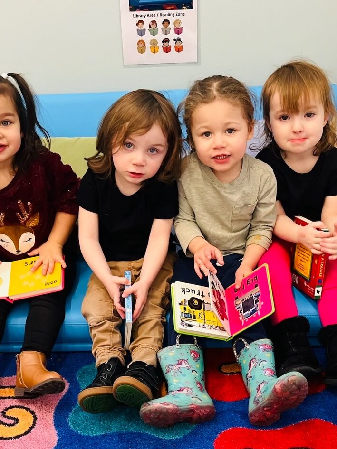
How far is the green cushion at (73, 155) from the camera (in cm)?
184.6
